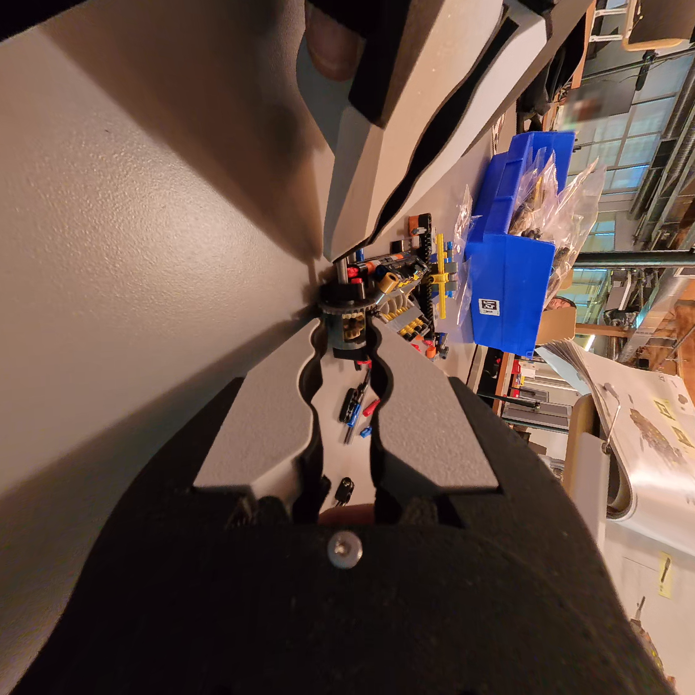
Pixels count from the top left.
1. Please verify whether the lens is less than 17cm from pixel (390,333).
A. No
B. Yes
B
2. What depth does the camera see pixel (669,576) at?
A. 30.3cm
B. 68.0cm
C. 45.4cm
A
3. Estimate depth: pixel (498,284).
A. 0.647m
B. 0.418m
B
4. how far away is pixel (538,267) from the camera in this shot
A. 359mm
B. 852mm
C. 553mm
A
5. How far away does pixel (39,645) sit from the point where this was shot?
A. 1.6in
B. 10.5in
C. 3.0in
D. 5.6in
C
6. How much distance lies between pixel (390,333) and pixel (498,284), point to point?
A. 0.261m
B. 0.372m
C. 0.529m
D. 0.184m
B
